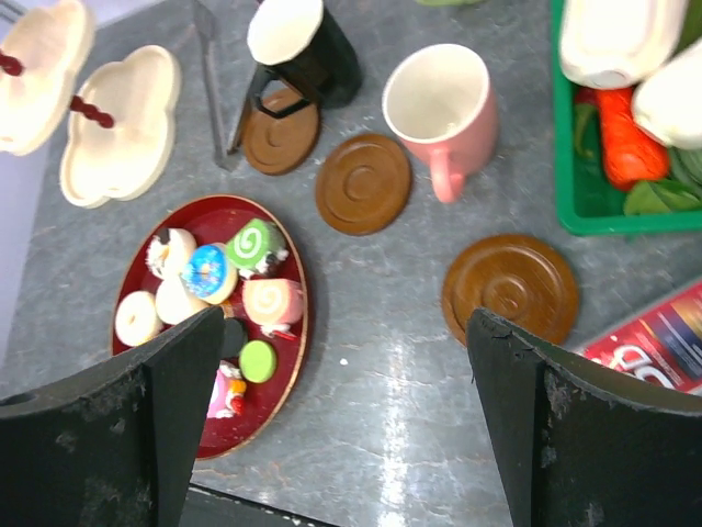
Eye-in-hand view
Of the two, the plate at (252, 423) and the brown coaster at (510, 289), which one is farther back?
The plate.
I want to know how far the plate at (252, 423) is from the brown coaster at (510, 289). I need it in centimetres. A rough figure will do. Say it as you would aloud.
Thirty centimetres.
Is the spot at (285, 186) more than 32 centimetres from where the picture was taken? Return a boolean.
True
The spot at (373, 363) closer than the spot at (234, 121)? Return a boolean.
True
